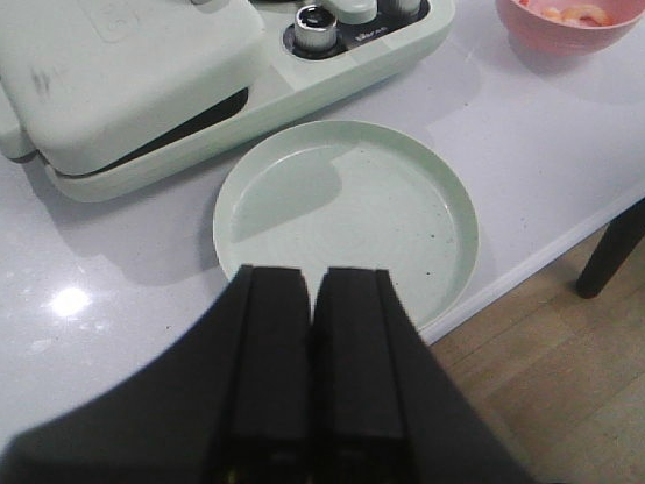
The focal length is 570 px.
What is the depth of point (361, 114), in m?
0.488
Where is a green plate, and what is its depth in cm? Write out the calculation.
Location: (328, 193)
Edges: (226, 180), (478, 247)
Size in the image = √((478 - 226)² + (247 - 180)²) = 261 px
Physical size ≈ 18.5 cm
Distance from the camera = focal length × physical size / size in the image = 570 × 18.5 / 261 = 40.4 cm
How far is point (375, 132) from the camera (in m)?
0.453
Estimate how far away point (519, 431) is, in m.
1.091
